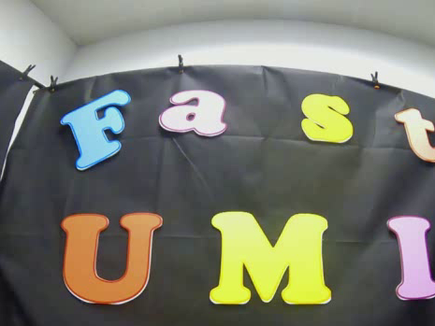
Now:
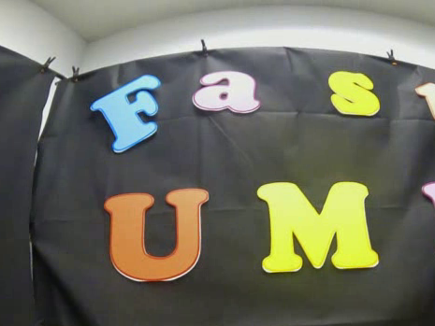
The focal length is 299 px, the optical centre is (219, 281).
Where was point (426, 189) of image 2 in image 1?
[391, 223]
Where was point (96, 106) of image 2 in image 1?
[66, 120]
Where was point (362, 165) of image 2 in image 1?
[326, 196]
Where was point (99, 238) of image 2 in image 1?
[55, 256]
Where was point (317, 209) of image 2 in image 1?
[271, 241]
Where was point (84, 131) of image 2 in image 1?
[52, 145]
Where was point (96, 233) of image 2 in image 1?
[53, 250]
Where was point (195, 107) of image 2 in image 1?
[160, 128]
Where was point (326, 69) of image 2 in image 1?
[301, 91]
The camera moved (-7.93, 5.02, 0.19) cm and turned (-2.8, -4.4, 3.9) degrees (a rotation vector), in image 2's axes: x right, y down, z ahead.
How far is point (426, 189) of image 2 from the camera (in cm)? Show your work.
Same point in image 1: (391, 223)
Lens distortion: too large to triangulate
Depth by eye ≈ 69.5 cm
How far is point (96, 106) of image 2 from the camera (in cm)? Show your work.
Same point in image 1: (66, 120)
Lens distortion: too large to triangulate
Depth by eye ≈ 79.0 cm
